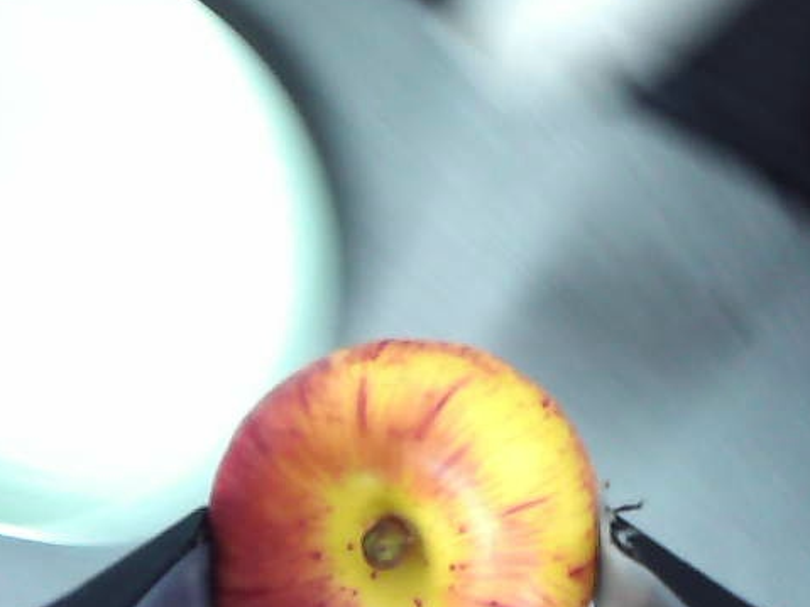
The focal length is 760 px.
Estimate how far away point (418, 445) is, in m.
0.125
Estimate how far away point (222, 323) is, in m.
0.271
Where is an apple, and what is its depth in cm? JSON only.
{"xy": [403, 501], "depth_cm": 12.6}
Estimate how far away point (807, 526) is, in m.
0.256
